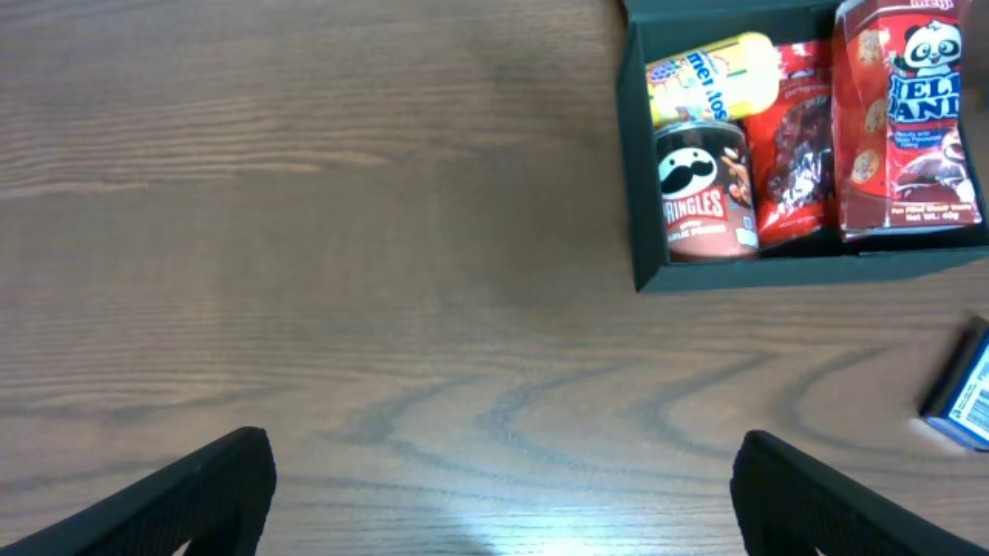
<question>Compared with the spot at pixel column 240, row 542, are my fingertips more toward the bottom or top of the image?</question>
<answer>top</answer>
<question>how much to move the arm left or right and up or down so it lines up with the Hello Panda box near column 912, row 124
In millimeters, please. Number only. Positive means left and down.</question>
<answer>-241, -26</answer>
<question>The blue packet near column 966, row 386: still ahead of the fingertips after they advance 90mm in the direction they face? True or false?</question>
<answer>true</answer>
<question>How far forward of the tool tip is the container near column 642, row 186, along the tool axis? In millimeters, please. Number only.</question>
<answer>276</answer>
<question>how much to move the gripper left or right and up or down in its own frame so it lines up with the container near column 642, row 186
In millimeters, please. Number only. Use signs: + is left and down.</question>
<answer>-102, 25</answer>
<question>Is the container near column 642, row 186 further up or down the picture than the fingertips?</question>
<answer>up</answer>
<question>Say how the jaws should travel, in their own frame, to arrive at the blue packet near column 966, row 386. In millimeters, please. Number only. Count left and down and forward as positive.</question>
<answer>-311, 137, 194</answer>
